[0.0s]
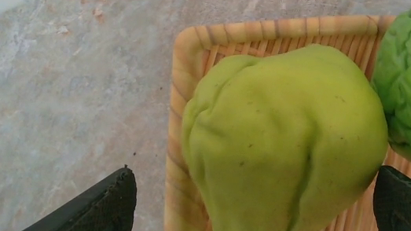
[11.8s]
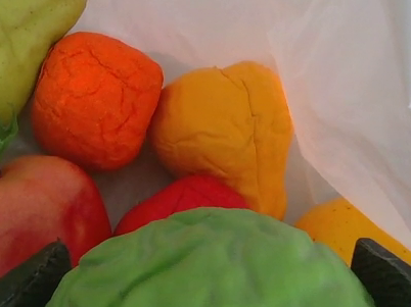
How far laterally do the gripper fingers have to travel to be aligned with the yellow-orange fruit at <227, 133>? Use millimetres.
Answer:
From here, 8 mm right.
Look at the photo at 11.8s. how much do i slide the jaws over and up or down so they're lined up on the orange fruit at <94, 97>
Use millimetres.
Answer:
The move is 46 mm left and 9 mm up.
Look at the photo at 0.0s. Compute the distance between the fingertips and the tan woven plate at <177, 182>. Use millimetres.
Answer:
About 43 mm.
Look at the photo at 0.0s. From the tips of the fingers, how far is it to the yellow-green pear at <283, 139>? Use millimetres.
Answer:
About 28 mm straight-line.
